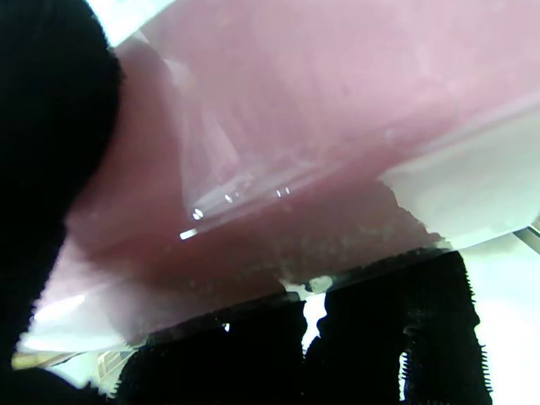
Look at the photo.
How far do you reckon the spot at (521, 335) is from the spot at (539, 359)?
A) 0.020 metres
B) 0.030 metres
B)

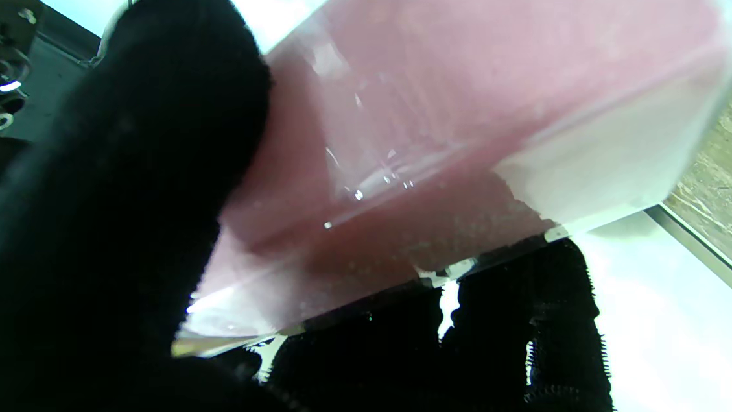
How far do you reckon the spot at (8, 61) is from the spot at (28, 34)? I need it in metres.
0.013 metres

